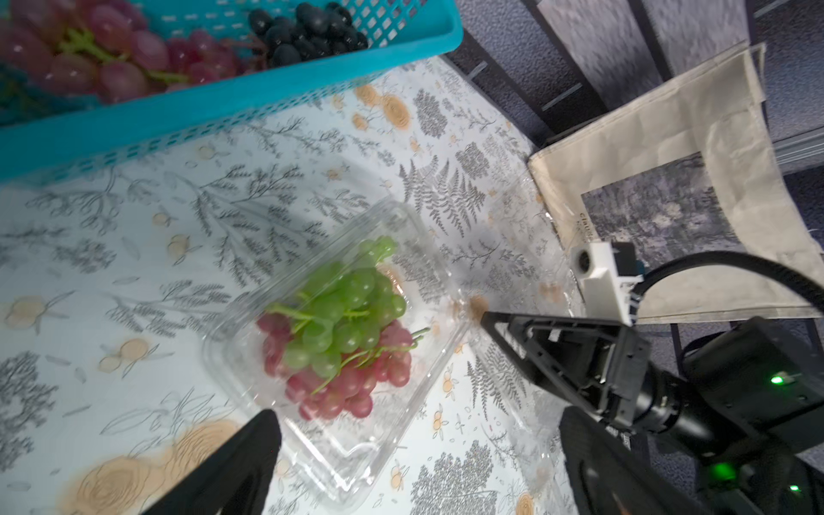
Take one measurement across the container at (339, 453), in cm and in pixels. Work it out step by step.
True span ≈ 17.5 cm
Opposite edges: (292, 269), (415, 415)
Apparent span = √((415 − 292)² + (415 − 269)²) = 191 px
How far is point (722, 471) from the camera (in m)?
0.214
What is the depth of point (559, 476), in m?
0.084
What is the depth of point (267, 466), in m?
0.087
